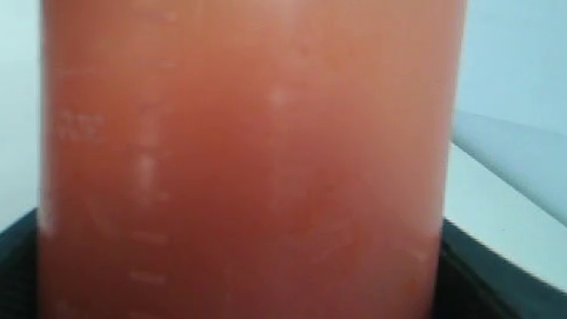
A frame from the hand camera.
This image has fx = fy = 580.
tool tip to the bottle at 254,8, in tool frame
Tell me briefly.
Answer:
About 0.2 centimeters right, 6.0 centimeters up and 3.3 centimeters back.
